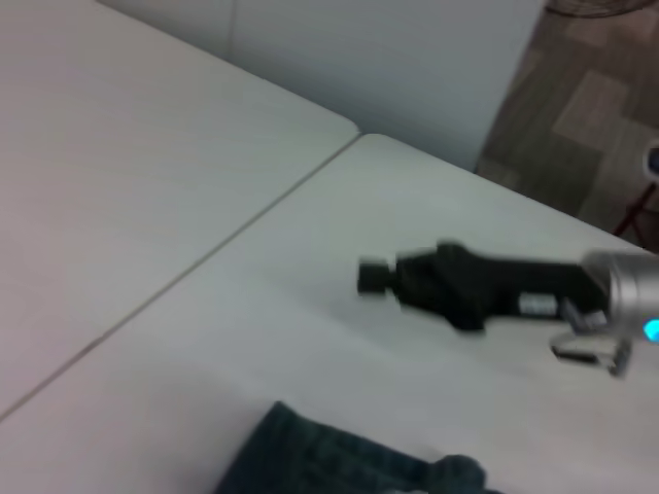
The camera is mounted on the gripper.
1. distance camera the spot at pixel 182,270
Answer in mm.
I'd say 548mm.
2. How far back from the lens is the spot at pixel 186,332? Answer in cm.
That's 50cm.
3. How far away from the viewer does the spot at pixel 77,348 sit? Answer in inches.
18in or so.
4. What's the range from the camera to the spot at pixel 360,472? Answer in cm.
It's 42cm away.
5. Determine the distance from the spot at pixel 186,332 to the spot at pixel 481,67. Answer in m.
roughly 0.49m
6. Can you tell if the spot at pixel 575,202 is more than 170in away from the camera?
no
